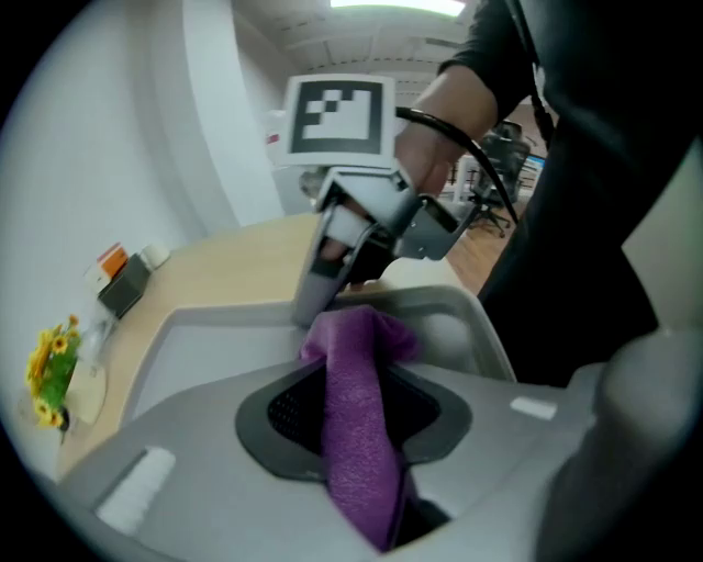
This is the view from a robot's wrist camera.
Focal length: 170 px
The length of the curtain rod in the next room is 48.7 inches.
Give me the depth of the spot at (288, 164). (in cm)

The camera is 7.5 cm from the spot at (288, 164).

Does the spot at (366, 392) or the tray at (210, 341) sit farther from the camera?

I'd go with the tray at (210, 341).

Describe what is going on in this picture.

A gripper in the foreground holds a piece of fabric over a grey tray on a wooden table, while a person in dark clothes holds another gripper with a black and white marker on it.

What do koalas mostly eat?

Koalas mostly eat eucalyptus leaves.

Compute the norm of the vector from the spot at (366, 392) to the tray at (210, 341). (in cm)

That's roughly 18.3 cm.

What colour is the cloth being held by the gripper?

The cloth is purple.

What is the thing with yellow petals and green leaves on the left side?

It is a bunch of yellow flowers that look like sunflowers.

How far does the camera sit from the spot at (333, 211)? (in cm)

Approximately 9.7 cm.

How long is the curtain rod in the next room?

48.7 inches

